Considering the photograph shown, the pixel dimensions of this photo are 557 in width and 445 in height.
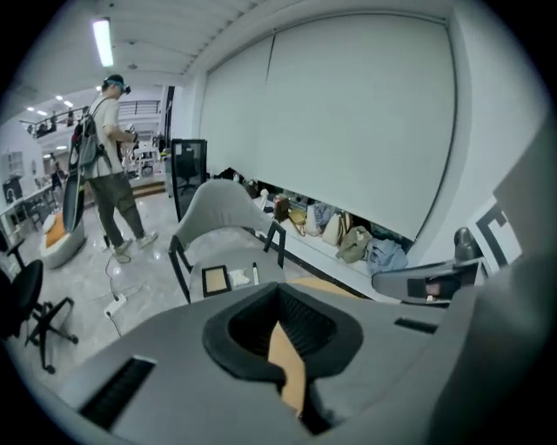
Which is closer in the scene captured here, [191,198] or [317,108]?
[317,108]

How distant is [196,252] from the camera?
47.47 inches

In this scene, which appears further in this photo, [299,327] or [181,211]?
[181,211]

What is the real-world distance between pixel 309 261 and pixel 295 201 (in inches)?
25.63

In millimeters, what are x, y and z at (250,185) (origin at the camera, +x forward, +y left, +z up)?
(1618, 332, 432)

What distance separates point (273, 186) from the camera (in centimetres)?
154.3

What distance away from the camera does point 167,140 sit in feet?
10.020

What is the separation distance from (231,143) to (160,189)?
2219 mm

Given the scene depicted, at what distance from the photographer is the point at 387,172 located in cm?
76.5

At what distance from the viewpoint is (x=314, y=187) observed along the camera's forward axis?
1.159 metres

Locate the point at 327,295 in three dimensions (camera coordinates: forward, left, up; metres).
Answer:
(0.081, -0.035, -0.053)

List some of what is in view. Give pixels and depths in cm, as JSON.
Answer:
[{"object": "framed tablet", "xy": [214, 281], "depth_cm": 49.7}]

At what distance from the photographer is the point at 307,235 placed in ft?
3.606

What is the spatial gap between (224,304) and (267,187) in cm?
160.7

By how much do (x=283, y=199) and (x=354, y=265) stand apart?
0.823m

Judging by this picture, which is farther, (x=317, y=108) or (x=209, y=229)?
(x=317, y=108)

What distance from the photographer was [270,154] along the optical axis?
53.58 inches

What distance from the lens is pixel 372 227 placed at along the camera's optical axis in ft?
3.958
